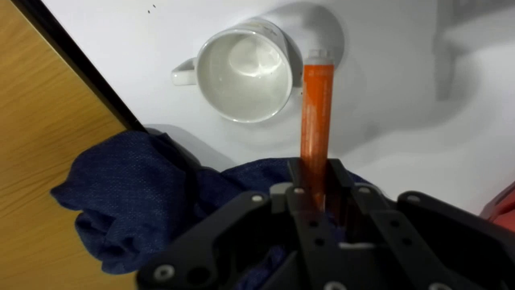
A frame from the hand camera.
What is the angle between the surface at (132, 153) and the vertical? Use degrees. around 35 deg
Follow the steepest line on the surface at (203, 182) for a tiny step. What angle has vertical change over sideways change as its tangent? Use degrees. around 40 deg
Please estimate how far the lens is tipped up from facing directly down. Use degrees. around 36 deg
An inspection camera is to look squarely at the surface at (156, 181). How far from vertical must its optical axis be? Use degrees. around 71 deg
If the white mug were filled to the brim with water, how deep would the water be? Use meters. around 0.08 meters
